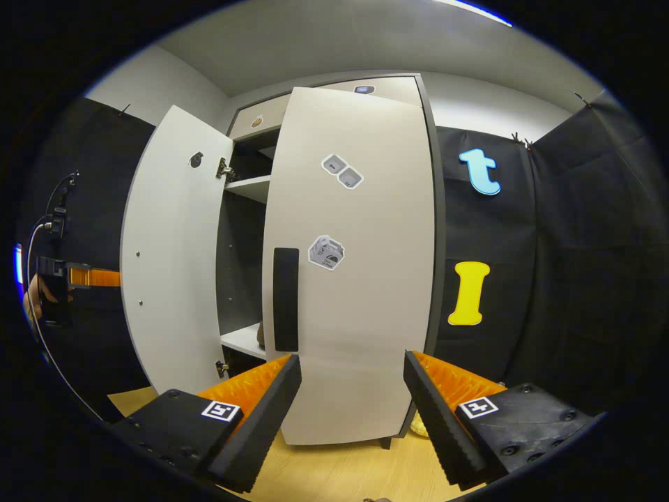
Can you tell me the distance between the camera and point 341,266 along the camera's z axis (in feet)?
1.114

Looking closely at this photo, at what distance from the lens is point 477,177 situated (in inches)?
32.23

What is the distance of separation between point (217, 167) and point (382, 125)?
0.419 m

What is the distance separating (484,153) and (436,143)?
79.2 cm

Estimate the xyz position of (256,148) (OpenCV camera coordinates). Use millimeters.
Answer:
(-249, -364, 597)

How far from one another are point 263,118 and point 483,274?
3.458ft

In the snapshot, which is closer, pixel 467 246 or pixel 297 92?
pixel 297 92

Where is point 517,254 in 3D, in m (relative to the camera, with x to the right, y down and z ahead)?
(0.814, 0.012, 0.746)

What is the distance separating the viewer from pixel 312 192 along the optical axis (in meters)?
0.348

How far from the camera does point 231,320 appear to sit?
0.553 m

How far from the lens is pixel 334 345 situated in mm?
337

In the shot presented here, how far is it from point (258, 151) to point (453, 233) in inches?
33.16

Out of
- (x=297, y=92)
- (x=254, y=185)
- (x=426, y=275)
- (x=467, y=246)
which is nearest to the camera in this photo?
(x=426, y=275)

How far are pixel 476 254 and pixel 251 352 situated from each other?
0.926 metres

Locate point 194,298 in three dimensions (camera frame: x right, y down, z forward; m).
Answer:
(-0.328, 0.122, 0.431)

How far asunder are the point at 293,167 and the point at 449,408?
395 millimetres

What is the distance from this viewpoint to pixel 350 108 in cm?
35.5

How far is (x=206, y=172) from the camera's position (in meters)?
0.456

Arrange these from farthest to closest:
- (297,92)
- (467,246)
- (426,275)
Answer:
(467,246)
(297,92)
(426,275)

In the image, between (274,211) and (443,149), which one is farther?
(443,149)

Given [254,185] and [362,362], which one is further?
[254,185]

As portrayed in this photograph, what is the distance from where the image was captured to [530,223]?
0.718 m

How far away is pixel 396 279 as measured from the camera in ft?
1.084
